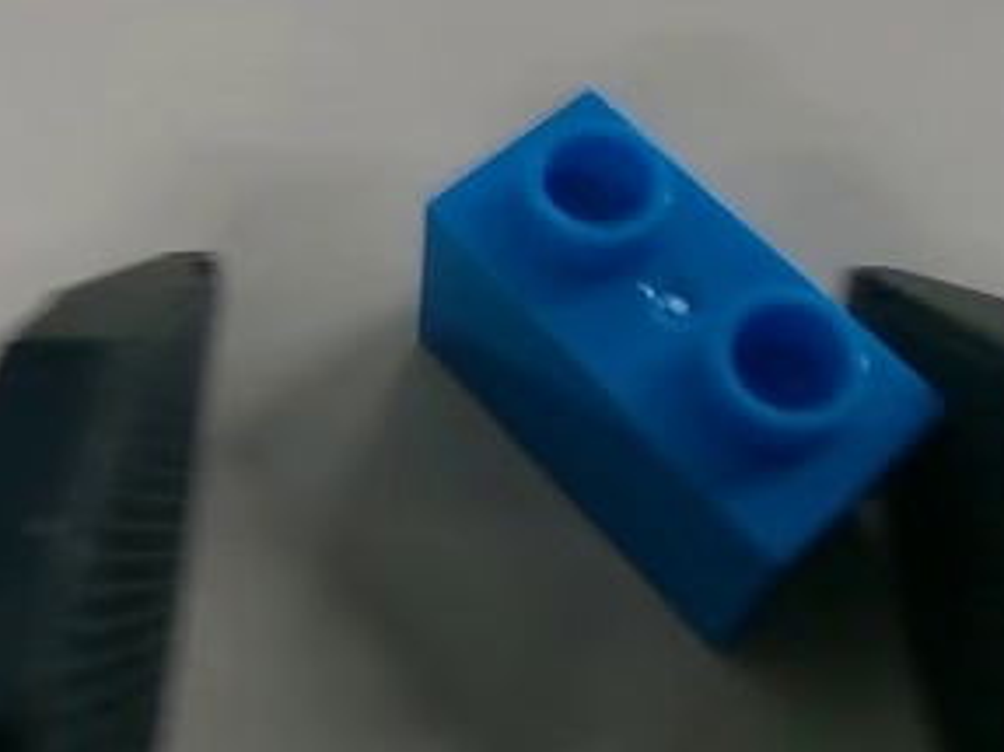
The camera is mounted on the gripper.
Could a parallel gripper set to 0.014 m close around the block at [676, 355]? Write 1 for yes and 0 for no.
0
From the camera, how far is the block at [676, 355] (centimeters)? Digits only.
8.5
